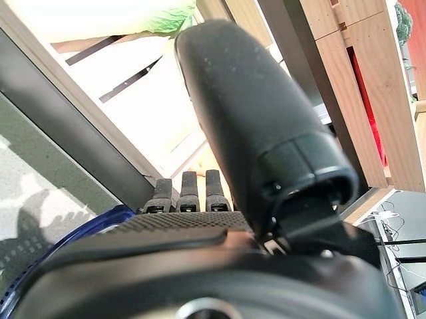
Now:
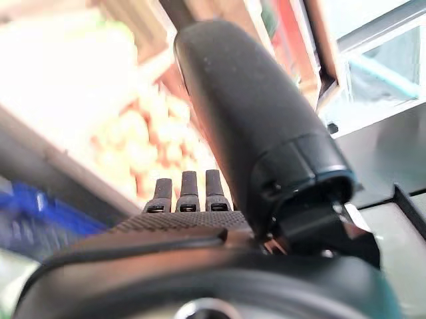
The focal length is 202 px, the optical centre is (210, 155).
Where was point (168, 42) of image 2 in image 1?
hidden
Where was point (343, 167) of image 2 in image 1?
on the gripper
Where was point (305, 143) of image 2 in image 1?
on the gripper
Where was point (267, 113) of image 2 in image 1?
on the gripper
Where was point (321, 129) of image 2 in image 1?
on the gripper
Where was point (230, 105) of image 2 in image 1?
on the gripper
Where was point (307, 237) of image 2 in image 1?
on the gripper
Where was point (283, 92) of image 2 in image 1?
on the gripper
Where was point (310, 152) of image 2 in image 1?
on the gripper
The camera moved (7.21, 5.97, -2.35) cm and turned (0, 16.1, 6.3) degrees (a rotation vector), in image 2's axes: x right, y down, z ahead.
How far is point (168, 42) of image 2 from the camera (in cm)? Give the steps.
Match in image 1: hidden, so can't triangulate
Estimated depth ≈ 48.0 cm
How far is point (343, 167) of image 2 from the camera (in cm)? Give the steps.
Match in image 1: it moves with the camera, so can't triangulate
Estimated depth ≈ 5.1 cm
